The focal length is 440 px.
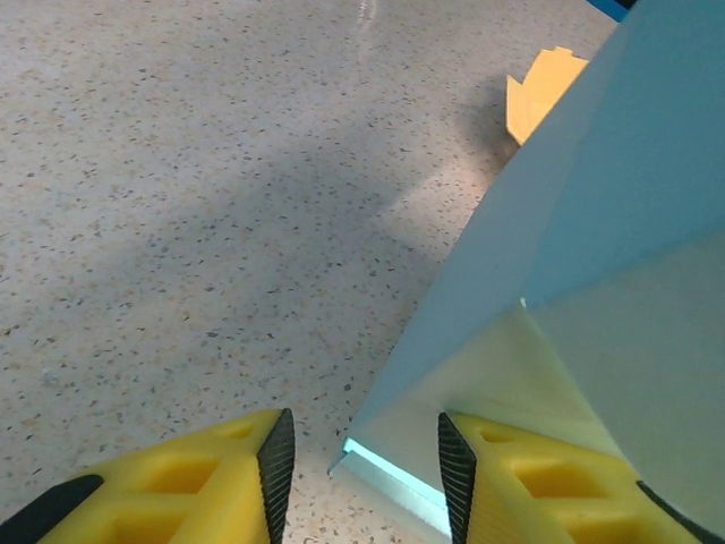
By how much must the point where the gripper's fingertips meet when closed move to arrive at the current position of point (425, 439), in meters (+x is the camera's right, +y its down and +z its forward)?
(0.015, 0.010, 0.023)

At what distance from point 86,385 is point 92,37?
0.256 meters

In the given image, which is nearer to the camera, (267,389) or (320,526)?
(320,526)

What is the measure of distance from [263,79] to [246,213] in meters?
0.126

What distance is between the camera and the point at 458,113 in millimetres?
361

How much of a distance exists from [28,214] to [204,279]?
3.97 inches

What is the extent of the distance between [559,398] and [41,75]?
0.357 meters

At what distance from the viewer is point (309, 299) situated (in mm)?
248

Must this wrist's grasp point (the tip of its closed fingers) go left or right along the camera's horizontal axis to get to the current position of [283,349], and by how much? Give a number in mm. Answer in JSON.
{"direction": "left", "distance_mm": 42}

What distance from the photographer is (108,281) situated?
0.228m

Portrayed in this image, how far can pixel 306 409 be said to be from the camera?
0.217 metres

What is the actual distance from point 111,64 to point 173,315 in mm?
201

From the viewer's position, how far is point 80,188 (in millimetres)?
251

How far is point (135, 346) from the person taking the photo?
8.44 inches

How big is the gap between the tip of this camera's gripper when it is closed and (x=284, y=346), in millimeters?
144

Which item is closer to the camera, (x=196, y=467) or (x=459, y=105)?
(x=196, y=467)

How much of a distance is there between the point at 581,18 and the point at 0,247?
0.588m

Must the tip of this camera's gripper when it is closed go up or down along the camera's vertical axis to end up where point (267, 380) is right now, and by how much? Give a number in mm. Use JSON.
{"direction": "down", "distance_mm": 20}

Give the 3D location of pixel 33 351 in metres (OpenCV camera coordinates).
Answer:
(-0.153, 0.037, 0.203)

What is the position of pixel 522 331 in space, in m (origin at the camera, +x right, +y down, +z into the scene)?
(0.022, 0.008, 0.062)

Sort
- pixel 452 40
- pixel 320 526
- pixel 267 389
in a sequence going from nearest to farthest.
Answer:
pixel 320 526 < pixel 267 389 < pixel 452 40

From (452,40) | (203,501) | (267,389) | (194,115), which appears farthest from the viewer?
(452,40)

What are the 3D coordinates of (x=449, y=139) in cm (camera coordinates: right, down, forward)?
(6.7, -10.2, 34.3)

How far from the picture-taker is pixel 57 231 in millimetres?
235

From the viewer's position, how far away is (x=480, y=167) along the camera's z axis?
0.335 m

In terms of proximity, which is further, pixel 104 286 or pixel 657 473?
pixel 104 286

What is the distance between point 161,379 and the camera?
0.688ft
